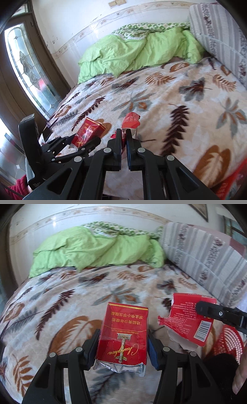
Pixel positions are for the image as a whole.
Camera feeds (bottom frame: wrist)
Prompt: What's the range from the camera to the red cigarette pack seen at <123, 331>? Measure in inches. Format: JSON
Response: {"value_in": 4.0}

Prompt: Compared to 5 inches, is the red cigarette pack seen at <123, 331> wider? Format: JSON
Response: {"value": false}

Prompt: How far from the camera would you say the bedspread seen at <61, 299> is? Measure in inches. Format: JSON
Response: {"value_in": 11.1}

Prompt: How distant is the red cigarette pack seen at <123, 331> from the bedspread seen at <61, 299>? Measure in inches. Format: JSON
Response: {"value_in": 11.2}

